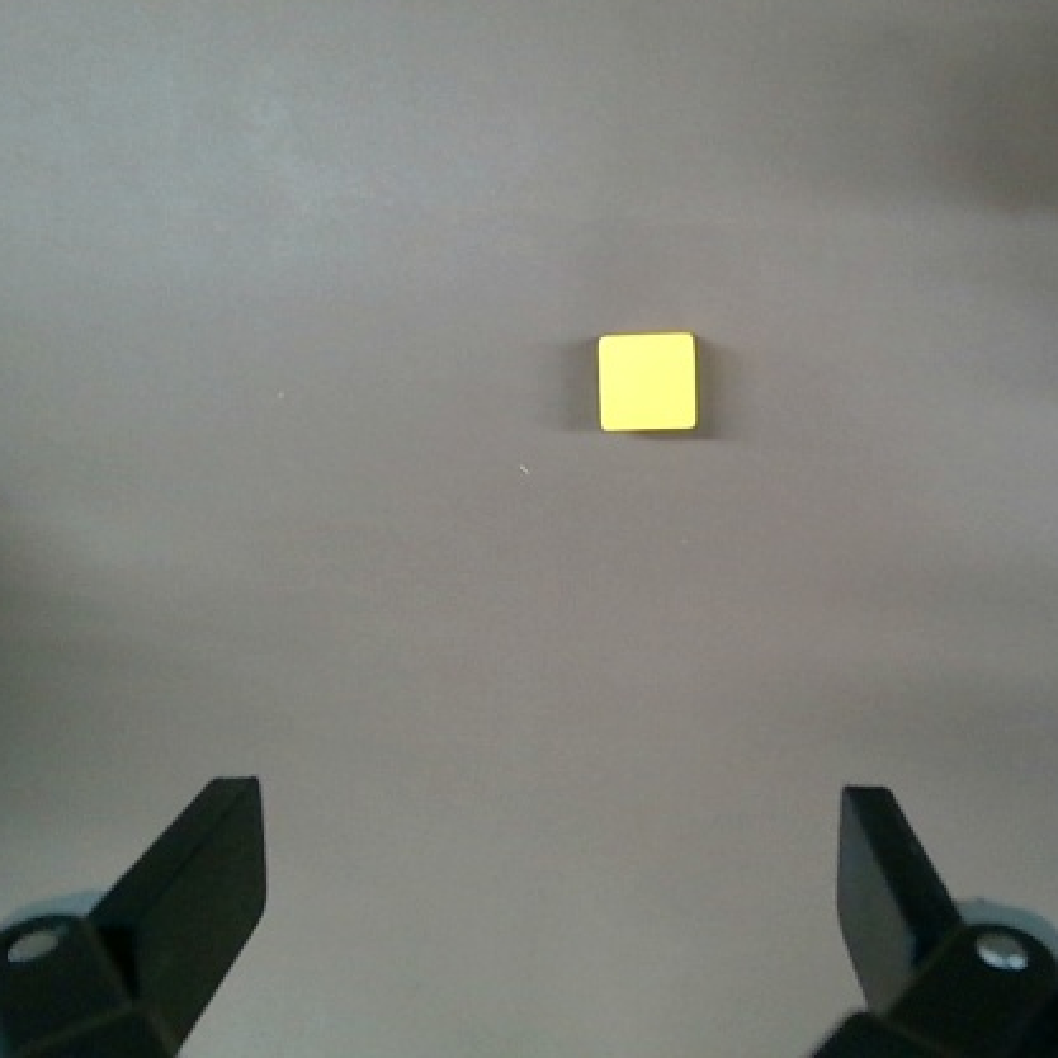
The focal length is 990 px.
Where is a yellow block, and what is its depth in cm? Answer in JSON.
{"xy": [645, 371], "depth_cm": 51.0}
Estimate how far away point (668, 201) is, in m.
0.547
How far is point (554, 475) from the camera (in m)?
0.573
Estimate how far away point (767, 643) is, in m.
0.578
